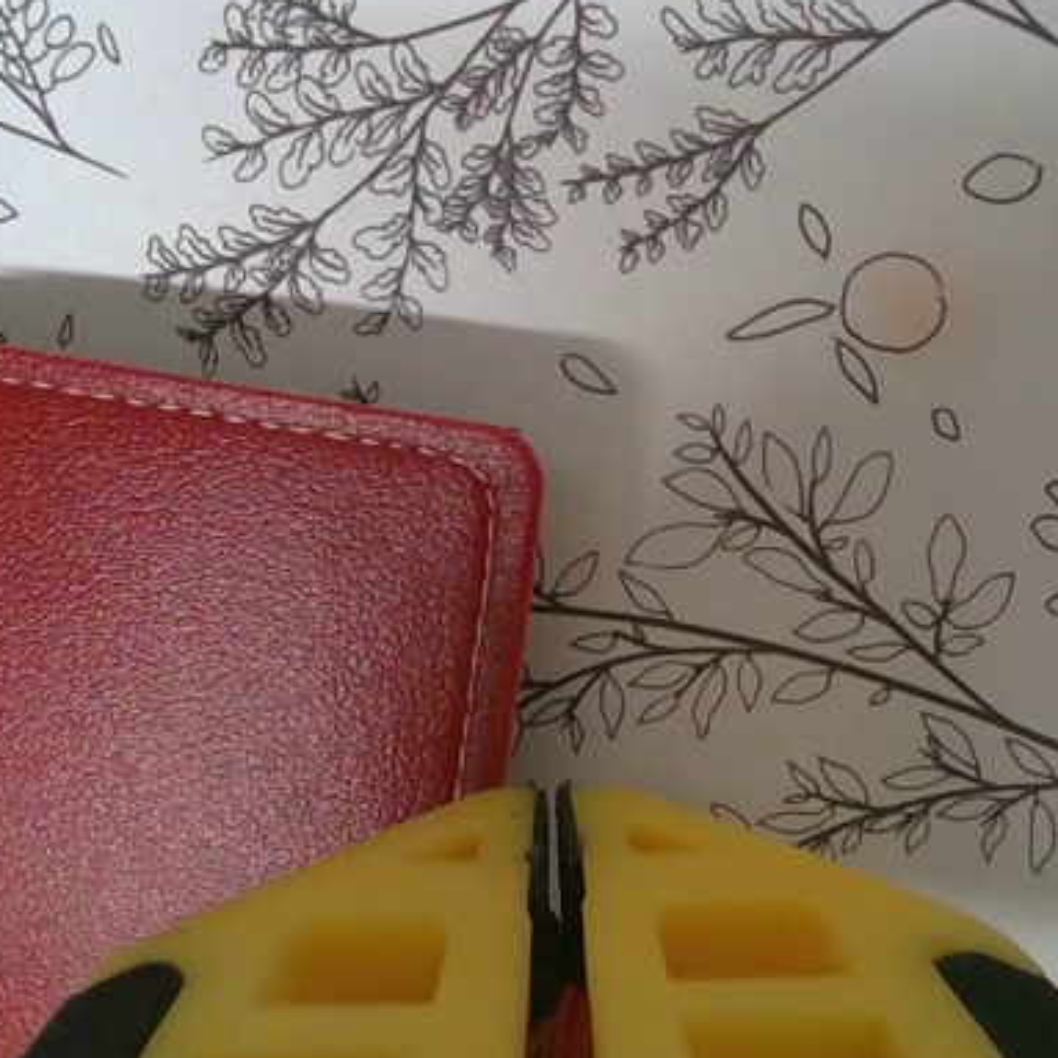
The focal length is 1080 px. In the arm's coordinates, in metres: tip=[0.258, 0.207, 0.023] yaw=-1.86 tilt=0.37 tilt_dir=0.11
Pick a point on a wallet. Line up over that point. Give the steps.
Wallet: at (186, 633)
Going straight down, the gripper lands at: (570, 778)
Error right in the image ≈ -0.037 m
Error up in the image ≈ 0.015 m
Image right, in the arm's axes = (cos(yaw), sin(yaw)) = (cos(-1.86), sin(-1.86)) = (-0.285, -0.958)
Image up, in the arm's axes = (-sin(yaw), cos(yaw)) = (0.958, -0.285)
Move = error right × image right + error up × image up = -0.037 × (-0.285, -0.958) + 0.015 × (0.958, -0.285) = (0.025, 0.031) m
New position = tip + move = (0.258, 0.207) + (0.025, 0.031) = (0.283, 0.238) m
Length of the move = √(0.025² + 0.031²) = 0.040 m
Already lined up (within 0.02 m)? 0.040 ≥ 0.02, so no
